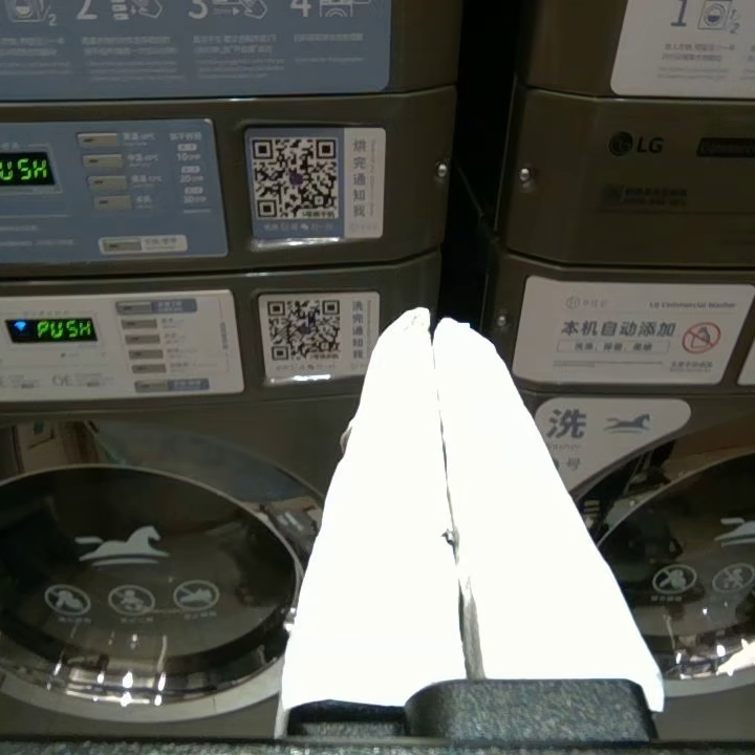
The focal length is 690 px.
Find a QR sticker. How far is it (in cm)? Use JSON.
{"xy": [296, 160], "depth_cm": 49.6}
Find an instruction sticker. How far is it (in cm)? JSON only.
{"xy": [635, 333], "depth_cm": 59.9}
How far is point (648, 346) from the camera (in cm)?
60.7
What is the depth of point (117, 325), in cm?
56.2
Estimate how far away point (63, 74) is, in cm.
44.1
